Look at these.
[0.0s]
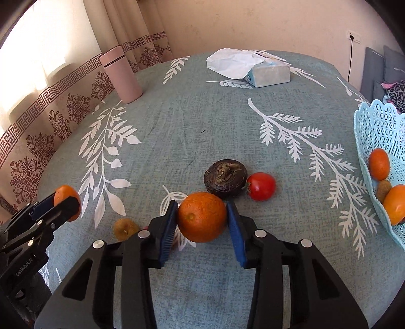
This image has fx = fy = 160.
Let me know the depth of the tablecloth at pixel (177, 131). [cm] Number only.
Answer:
23.1
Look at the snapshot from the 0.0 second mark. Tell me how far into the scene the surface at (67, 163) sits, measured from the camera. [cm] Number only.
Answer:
26.0
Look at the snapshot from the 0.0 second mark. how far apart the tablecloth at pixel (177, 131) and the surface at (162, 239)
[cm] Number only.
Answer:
18.0
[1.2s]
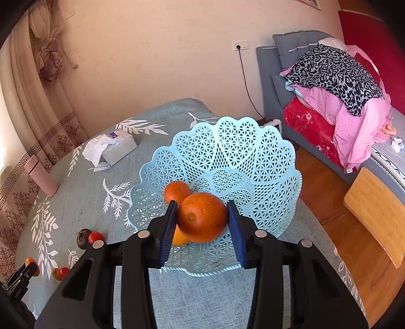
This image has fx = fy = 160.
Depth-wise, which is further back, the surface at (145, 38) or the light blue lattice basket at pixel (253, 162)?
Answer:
surface at (145, 38)
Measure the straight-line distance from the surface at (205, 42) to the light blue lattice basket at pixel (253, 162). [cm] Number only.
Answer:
127.8
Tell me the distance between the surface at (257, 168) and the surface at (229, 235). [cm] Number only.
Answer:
9.5
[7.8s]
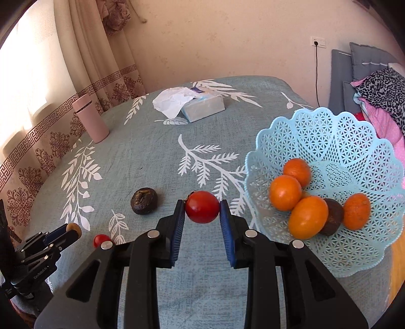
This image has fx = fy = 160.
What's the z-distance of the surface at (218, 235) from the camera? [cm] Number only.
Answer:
16.1
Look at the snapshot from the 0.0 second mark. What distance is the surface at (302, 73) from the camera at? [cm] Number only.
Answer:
27.5
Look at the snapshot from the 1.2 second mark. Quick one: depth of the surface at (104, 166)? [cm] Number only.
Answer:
37.4
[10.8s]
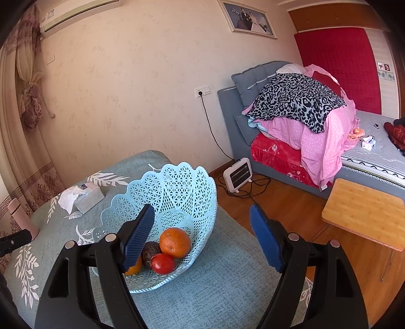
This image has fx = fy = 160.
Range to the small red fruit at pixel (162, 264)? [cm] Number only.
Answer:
14.3
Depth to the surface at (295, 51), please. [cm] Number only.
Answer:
206.7
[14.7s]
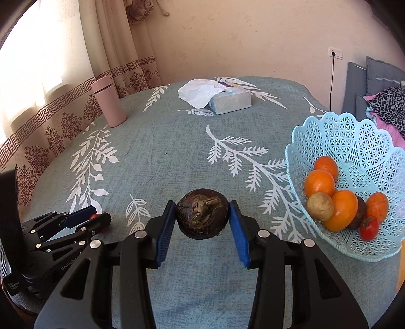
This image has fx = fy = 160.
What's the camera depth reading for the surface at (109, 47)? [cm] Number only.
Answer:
50.3
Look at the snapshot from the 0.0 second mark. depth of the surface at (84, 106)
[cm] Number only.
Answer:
45.6
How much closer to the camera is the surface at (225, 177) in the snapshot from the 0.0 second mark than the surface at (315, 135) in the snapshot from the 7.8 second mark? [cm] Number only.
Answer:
4.7
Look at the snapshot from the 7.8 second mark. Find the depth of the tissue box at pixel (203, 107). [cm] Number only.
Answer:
33.2
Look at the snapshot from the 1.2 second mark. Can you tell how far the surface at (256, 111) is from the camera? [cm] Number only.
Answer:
152.3
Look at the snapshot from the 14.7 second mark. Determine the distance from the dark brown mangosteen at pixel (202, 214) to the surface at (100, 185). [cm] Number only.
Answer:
23.3
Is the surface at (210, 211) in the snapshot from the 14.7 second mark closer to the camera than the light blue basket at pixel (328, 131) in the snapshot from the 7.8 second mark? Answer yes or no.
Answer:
yes
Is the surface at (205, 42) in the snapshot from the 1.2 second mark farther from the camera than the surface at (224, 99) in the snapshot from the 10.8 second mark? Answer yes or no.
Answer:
no
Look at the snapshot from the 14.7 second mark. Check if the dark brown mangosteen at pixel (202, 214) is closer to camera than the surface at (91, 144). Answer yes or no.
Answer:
yes
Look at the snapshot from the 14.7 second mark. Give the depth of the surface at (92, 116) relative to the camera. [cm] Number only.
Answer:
55.1
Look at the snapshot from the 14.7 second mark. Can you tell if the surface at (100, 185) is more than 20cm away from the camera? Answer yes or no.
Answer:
yes
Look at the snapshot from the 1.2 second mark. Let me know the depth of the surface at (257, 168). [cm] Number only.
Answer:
20.2
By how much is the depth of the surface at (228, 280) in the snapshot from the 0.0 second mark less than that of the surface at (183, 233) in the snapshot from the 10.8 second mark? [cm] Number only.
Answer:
7.1
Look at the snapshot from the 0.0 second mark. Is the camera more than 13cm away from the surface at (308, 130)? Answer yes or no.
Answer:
yes
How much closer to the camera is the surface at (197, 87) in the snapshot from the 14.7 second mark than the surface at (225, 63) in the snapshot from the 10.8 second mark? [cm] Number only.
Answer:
111.3
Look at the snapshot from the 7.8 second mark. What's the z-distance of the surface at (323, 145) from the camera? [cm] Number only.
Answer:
17.9
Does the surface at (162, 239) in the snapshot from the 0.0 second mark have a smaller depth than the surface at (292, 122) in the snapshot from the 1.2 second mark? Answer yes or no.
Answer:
yes
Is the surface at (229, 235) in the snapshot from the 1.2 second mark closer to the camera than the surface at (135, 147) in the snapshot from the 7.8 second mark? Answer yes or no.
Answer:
yes
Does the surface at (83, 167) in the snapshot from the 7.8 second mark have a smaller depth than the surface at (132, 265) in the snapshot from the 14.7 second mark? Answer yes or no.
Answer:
no
